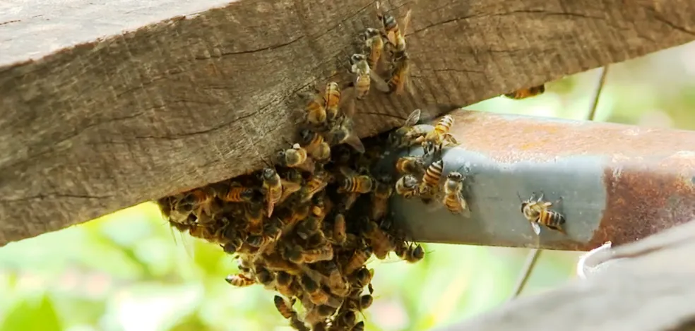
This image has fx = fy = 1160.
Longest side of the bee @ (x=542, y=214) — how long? Approx. 1.4 centimetres.
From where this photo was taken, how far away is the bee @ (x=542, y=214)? Approx. 25.6 centimetres.
